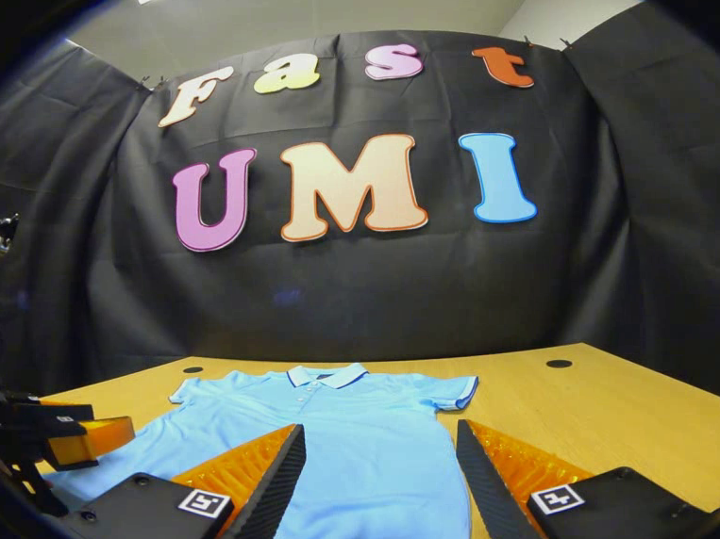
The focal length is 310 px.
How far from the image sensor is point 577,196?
25.60 inches

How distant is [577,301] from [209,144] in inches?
45.98

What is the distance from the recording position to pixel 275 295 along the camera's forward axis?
74.2 cm

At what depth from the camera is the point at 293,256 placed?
2.420 feet

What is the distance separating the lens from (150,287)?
0.77 m

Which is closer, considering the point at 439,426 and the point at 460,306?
the point at 439,426

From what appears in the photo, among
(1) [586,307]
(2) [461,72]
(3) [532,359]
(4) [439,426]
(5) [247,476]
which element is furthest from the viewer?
(2) [461,72]

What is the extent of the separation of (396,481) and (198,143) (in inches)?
40.90

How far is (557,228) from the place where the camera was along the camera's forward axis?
654 mm

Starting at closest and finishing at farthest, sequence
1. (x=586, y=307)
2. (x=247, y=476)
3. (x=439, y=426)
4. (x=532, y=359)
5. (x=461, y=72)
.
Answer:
(x=247, y=476)
(x=439, y=426)
(x=532, y=359)
(x=586, y=307)
(x=461, y=72)

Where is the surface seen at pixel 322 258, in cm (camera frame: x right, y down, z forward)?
(-9.2, -3.0, 73.1)

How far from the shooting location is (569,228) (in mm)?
649

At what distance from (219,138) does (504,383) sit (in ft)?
3.34

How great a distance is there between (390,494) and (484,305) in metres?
0.56

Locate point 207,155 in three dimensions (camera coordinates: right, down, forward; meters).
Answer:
(-0.464, -0.400, 0.770)

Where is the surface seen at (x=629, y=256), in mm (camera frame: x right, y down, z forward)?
(757, -65, 601)

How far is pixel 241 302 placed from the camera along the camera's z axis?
2.466 feet

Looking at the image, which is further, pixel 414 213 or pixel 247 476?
pixel 414 213

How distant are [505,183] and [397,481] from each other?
75.5cm

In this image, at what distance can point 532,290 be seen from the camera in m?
0.66

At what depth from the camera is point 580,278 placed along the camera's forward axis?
64.1 centimetres

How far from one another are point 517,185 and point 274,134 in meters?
0.68
